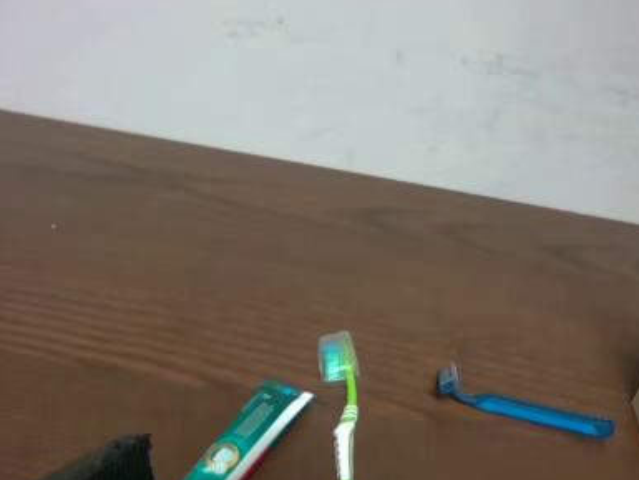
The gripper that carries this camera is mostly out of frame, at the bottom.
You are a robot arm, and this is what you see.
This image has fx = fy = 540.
What side-to-side motion aligns the claw with the green toothbrush seen at (339, 367)?
A. 0.038m left B. 0.038m right

A

What side-to-side motion aligns the claw with the blue razor seen at (590, 426)?
A. 0.117m right B. 0.117m left

A

